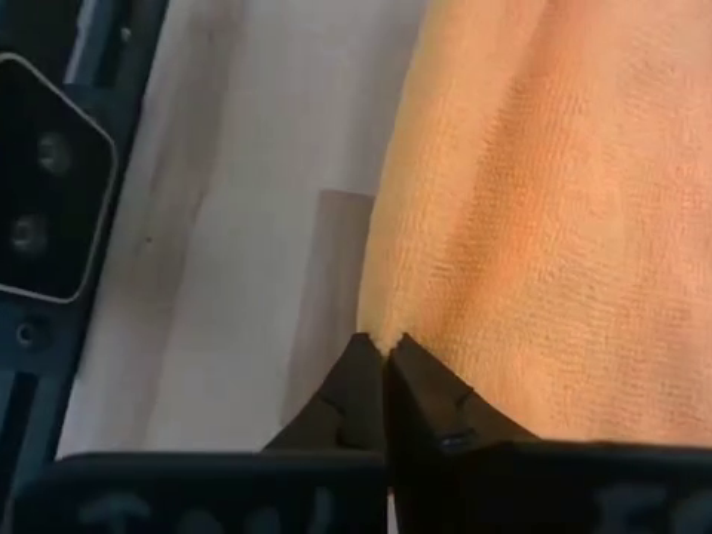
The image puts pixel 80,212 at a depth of 10.4 cm.
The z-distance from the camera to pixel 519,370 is 12.4 cm.
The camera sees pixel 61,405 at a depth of 12.0 cm.
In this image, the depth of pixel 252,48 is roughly 14.1 cm.
